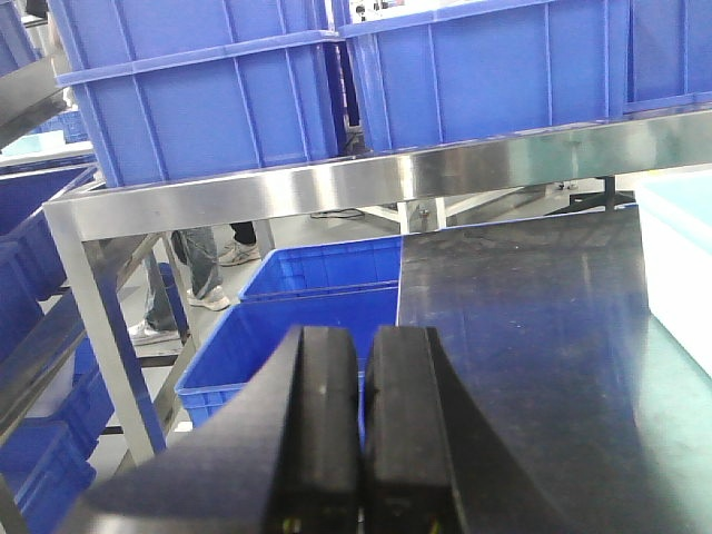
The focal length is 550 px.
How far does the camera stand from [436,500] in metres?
0.073

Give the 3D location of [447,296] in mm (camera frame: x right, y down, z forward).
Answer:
(96, 52, 511)

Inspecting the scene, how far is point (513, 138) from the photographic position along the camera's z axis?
624 millimetres

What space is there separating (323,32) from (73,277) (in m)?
0.457

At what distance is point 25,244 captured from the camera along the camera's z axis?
108.9 cm

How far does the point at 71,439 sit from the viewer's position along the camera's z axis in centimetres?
117.7

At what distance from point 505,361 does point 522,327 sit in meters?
0.049

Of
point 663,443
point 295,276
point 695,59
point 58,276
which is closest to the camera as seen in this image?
point 663,443

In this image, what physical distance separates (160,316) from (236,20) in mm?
1667

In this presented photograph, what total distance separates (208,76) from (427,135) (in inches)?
11.21

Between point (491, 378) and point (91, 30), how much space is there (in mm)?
623

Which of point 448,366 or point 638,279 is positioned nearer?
point 448,366

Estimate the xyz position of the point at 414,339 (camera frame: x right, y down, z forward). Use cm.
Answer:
(1.4, 1.9, 10.8)

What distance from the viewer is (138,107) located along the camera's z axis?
27.90 inches

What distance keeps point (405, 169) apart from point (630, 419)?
0.385 m

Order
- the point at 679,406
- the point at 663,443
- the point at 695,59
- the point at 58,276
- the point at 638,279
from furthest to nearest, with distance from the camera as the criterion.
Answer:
1. the point at 58,276
2. the point at 695,59
3. the point at 638,279
4. the point at 679,406
5. the point at 663,443

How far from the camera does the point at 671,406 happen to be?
329mm

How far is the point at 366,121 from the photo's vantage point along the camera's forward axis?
2.359 feet

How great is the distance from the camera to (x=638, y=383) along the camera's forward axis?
13.90 inches

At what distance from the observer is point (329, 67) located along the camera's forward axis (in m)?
0.732

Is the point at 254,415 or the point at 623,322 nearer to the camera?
the point at 254,415

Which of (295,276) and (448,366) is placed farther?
(295,276)

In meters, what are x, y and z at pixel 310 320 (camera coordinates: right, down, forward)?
(-0.070, 0.172, 1.175)
